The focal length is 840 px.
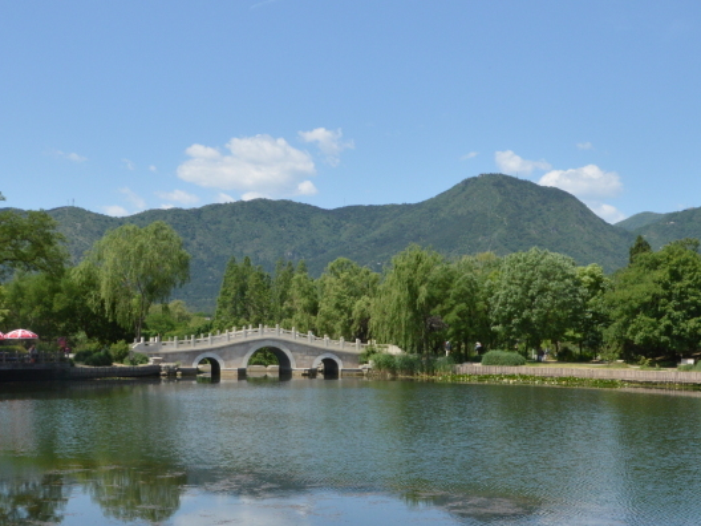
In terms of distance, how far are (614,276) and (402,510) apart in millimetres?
56307

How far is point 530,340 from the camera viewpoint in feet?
183

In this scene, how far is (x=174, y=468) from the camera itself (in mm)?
15569

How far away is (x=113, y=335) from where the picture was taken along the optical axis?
58.4m

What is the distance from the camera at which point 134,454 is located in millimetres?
17255

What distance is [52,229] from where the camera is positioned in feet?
153

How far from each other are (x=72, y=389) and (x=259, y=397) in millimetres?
10392

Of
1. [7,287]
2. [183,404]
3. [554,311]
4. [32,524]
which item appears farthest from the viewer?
[7,287]

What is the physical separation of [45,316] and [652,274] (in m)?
40.2

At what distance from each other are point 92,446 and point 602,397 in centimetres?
2325

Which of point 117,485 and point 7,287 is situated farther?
point 7,287

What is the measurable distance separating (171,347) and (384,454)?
39.2 metres

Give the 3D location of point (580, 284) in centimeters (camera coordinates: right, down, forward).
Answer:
(1577, 157, 5788)

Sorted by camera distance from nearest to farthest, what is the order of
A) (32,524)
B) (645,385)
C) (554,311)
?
(32,524) < (645,385) < (554,311)

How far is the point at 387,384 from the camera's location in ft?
153

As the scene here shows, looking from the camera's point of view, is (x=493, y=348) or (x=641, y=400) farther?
(x=493, y=348)

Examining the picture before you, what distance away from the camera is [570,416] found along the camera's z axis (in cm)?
2645

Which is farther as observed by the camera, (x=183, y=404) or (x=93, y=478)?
(x=183, y=404)

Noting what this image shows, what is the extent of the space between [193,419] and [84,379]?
23726mm

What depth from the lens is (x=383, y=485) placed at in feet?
45.2

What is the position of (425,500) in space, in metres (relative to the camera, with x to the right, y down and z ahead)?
(1.13, 3.58, 12.47)

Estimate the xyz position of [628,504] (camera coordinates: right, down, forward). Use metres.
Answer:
(4.16, 3.60, 12.35)

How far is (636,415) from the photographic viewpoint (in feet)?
87.7
